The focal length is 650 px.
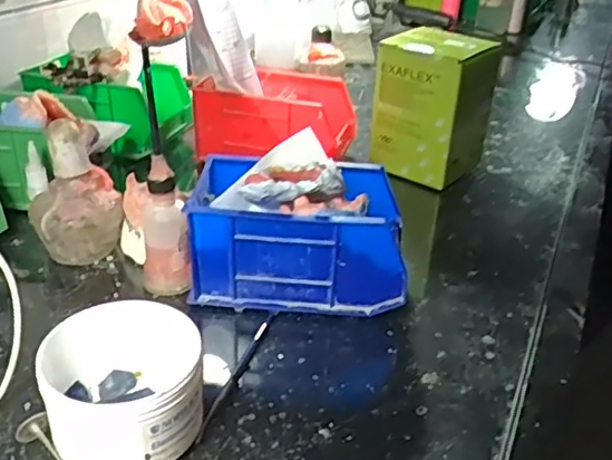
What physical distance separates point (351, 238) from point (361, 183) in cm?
8.7

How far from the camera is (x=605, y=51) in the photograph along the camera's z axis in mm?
1468

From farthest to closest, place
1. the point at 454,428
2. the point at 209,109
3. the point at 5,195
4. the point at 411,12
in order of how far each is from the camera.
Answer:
the point at 411,12
the point at 209,109
the point at 5,195
the point at 454,428

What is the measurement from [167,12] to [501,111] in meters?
0.495

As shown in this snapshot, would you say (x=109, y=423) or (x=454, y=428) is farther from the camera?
(x=454, y=428)

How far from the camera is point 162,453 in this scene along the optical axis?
0.371 metres

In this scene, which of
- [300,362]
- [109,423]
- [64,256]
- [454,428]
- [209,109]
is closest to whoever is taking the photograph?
[109,423]

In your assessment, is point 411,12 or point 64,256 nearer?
point 64,256

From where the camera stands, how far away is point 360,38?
4.068 ft

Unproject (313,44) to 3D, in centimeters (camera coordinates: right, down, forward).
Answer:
(1.2, -29.0, 101.7)

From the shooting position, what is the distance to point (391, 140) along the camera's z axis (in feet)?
2.403

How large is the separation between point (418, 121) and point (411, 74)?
0.050 meters

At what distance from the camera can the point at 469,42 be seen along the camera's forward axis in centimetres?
70.7

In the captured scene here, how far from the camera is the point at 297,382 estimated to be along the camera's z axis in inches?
17.64

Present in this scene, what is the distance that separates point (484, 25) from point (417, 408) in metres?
1.254

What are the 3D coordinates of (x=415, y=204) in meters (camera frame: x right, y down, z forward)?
(0.123, -0.028, 0.733)

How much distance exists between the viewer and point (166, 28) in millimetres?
838

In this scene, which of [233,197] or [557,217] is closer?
[233,197]

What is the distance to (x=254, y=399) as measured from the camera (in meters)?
0.433

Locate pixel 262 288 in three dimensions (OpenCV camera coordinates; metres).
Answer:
(-0.034, 0.046, 0.512)

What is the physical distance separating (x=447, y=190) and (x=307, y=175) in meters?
0.253

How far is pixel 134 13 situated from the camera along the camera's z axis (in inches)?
34.77

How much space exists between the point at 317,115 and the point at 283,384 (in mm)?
338
